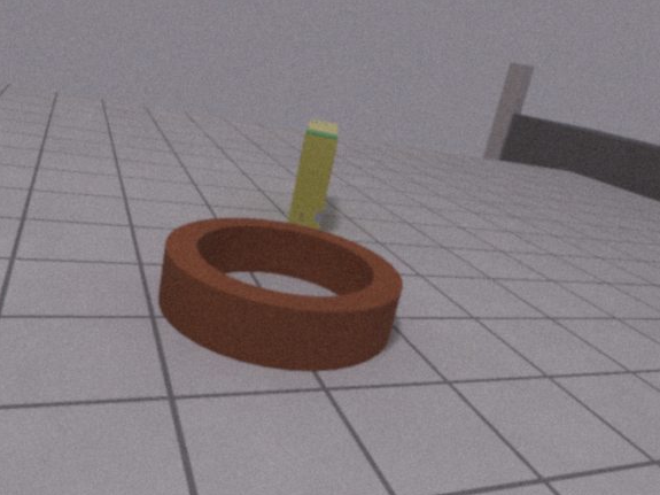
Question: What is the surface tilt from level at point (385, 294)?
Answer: 0°

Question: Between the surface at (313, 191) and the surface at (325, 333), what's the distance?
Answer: 156 mm

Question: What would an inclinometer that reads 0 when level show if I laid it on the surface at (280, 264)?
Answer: 90°

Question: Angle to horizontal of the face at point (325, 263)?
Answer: 90°

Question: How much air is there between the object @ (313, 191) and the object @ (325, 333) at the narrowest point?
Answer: 58 mm

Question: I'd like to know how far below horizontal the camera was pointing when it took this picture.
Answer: 18°

